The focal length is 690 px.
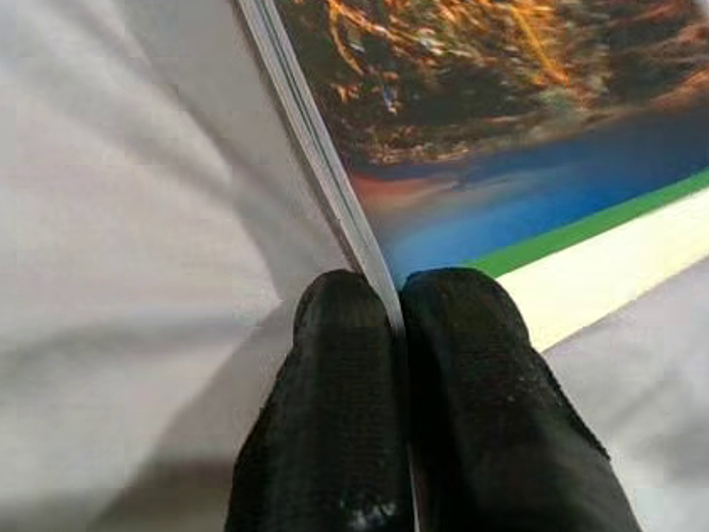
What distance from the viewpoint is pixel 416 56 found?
12.7 cm

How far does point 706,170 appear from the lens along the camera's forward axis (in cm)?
16.8

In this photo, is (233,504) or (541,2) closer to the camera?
(233,504)

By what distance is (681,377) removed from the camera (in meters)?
0.159

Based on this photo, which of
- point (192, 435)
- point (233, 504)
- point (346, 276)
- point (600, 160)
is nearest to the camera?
point (233, 504)

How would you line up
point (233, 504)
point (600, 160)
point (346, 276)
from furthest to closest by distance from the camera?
point (600, 160)
point (346, 276)
point (233, 504)

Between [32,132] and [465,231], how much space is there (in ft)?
0.257

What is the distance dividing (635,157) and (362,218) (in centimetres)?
7.2

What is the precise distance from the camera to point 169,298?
0.387 feet

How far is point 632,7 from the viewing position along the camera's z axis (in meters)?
0.173

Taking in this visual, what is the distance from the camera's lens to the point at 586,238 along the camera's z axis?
14.0 cm

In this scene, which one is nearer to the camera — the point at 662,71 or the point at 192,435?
the point at 192,435

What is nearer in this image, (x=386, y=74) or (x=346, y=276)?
(x=346, y=276)

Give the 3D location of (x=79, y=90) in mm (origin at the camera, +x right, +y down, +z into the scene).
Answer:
(-50, -32, 123)

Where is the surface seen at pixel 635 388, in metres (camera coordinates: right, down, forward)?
(0.062, 0.027, 0.152)

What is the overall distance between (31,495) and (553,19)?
0.460 feet

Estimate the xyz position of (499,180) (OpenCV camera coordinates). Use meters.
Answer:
(0.027, -0.016, 0.127)

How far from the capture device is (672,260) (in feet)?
0.518

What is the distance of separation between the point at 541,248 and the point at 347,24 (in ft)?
0.183

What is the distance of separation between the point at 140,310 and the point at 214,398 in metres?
0.020

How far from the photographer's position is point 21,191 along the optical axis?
0.114 meters

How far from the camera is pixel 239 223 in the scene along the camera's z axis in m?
0.124

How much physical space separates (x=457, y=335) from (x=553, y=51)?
9.7 cm
